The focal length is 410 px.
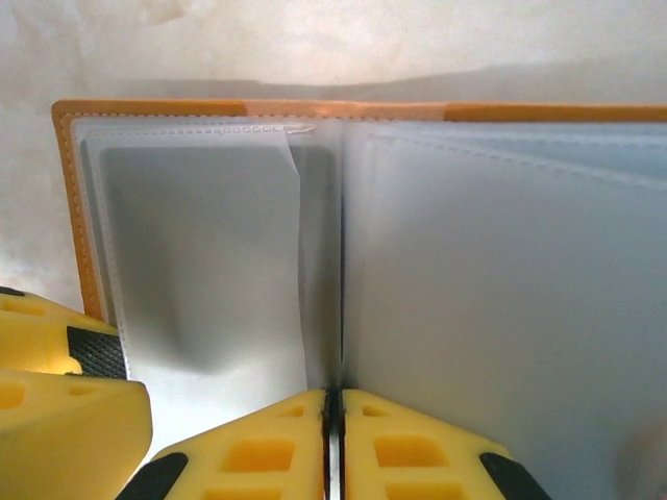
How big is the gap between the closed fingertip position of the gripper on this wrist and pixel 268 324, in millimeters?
25

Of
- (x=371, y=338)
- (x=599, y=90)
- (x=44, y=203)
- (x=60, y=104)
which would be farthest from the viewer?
(x=44, y=203)

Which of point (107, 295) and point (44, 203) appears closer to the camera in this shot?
point (107, 295)

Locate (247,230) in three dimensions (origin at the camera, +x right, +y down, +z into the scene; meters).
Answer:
(-0.019, -0.005, 0.089)

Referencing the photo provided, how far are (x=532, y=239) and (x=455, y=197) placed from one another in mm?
13

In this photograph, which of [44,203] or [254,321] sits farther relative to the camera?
[44,203]

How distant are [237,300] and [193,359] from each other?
0.023m

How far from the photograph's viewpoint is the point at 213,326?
0.099 metres

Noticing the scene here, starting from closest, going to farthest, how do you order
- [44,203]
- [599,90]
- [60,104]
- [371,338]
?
[599,90], [371,338], [60,104], [44,203]

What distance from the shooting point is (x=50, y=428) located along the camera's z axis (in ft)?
0.209

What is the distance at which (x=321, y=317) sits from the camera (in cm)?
9.0

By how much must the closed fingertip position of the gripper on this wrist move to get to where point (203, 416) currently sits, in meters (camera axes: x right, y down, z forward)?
(-0.036, 0.008, 0.016)

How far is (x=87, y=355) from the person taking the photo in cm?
10.8

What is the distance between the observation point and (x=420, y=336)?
0.077 metres

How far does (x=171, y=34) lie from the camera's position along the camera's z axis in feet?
0.315

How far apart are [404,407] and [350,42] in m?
0.071

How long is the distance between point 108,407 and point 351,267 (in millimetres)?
53

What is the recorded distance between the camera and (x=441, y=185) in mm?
69

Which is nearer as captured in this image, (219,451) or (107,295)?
(219,451)

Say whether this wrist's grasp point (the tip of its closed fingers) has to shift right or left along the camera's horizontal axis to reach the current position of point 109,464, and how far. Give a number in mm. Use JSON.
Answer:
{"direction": "left", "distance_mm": 43}

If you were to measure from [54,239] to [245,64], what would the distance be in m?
0.092

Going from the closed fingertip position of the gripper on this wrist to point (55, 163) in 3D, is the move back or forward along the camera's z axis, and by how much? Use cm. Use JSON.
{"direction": "forward", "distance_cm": 3.1}

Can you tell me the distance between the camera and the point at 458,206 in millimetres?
68

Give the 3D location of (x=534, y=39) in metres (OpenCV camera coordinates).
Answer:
(0.033, -0.035, 0.066)

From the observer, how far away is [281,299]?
0.301ft

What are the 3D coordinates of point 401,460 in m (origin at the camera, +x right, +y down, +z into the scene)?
(0.012, 0.036, 0.072)

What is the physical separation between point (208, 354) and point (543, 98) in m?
0.090
